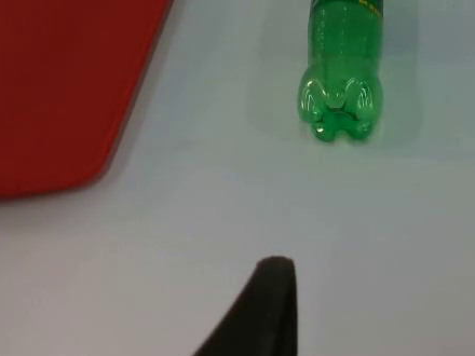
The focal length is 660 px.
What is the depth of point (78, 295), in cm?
42.2
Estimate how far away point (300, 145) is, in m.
0.49
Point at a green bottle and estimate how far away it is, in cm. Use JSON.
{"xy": [340, 92], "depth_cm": 45.4}
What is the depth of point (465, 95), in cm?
51.1
